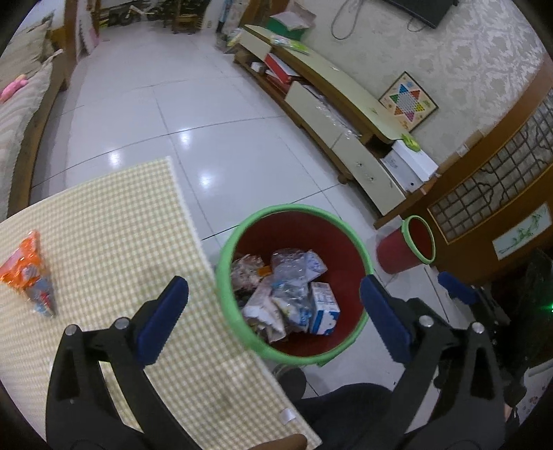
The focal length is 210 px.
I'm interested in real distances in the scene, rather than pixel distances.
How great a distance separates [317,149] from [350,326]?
1104 millimetres

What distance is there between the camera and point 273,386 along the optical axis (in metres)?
0.207

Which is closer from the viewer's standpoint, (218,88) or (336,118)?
(336,118)

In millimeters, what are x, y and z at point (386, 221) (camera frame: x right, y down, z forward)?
(581, 23, 1007)

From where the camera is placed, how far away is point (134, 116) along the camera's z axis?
0.871m

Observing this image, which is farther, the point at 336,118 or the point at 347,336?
the point at 336,118

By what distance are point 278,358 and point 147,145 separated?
0.991m

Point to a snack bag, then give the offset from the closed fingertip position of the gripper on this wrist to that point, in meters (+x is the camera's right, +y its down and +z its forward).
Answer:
(290, 298), offset (0.023, 0.091, 0.181)

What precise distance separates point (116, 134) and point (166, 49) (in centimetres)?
137.8

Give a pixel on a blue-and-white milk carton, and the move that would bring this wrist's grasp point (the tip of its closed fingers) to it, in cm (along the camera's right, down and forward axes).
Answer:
[323,308], offset (7.5, 10.8, 17.4)

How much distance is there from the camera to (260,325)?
24.3cm

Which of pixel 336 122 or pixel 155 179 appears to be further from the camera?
pixel 336 122

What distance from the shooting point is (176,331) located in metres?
0.207

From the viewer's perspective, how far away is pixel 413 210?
112.7 cm

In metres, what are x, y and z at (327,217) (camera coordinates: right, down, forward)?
(0.084, 0.002, 0.343)

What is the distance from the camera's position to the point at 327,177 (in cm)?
112.2

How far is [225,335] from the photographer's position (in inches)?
8.87

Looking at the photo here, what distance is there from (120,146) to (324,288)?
1.020 m

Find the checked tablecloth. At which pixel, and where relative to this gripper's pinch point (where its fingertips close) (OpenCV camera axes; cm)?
[114, 222], offset (-22.7, -2.7, 10.5)

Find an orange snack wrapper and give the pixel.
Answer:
(29,273)

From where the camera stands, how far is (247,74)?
145.2 centimetres
